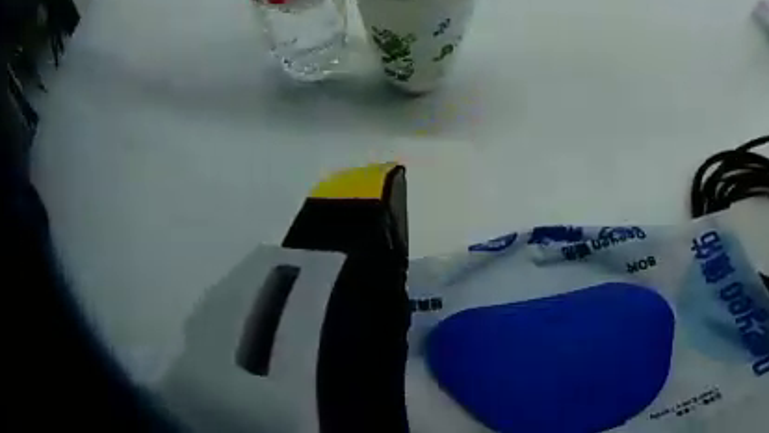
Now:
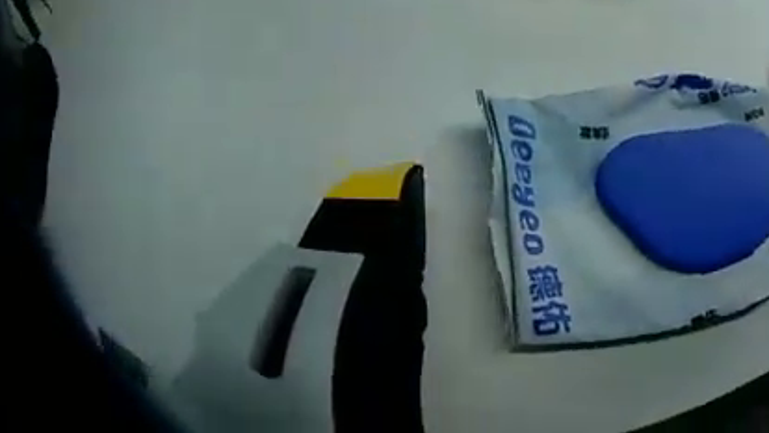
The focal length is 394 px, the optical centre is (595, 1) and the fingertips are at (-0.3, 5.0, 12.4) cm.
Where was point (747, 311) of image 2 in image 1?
out of view
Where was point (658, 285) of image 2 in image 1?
out of view
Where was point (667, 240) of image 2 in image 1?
[517, 428]
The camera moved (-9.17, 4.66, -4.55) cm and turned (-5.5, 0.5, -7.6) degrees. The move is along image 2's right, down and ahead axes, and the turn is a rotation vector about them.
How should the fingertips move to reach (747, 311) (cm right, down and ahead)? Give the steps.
In image 1: out of view, so can't triangulate
Depth ≈ 13.3 cm
Right of the camera ≈ 7.2 cm
Down from the camera ≈ 14.7 cm
Offset = (right, down, depth) - fingertips = (7.2, 14.7, 13.3) - (-0.3, 5.0, 12.4) = (7.5, 9.7, 0.9) cm
Between the fingers? no
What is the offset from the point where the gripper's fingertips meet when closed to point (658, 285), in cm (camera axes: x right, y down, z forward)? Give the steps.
In image 1: out of view, so can't triangulate
Depth ≈ 13.4 cm
Right of the camera ≈ 2.7 cm
Down from the camera ≈ 12.0 cm
Offset = (right, down, depth) - fingertips = (2.7, 12.0, 13.4) - (-0.3, 5.0, 12.4) = (3.0, 7.0, 1.0) cm
Between the fingers? no
